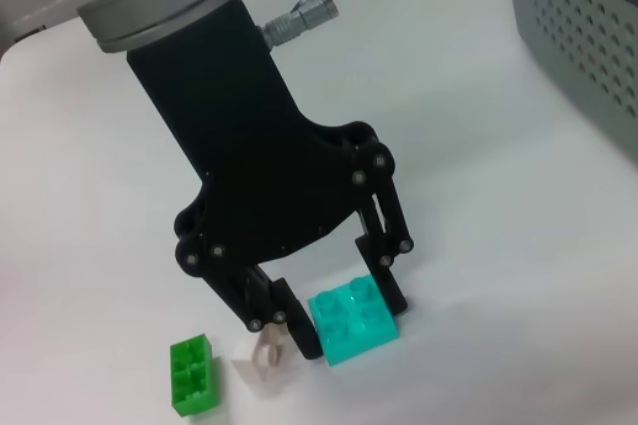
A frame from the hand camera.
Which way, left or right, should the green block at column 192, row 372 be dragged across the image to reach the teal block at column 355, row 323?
right
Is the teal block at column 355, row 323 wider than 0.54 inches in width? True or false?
true
